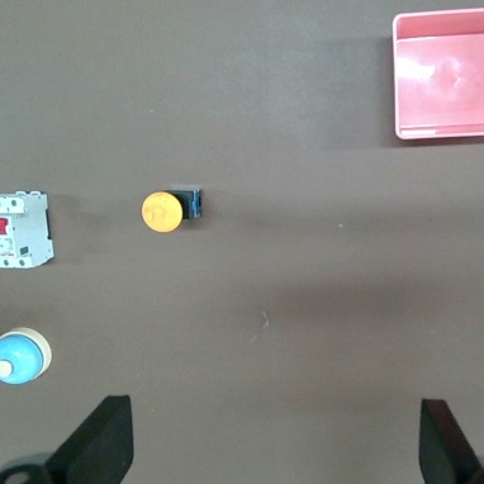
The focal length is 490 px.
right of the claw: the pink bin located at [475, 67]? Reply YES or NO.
YES.
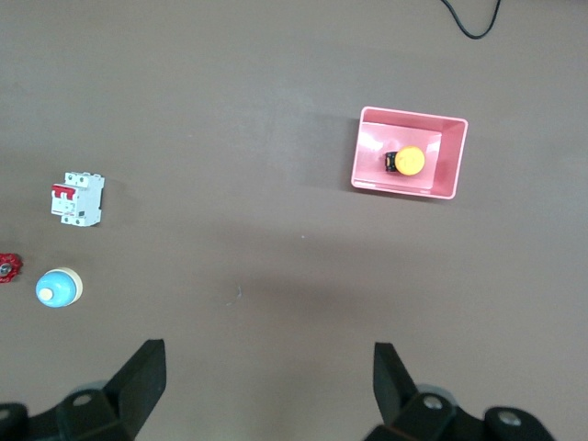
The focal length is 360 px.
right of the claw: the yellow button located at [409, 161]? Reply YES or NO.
YES.
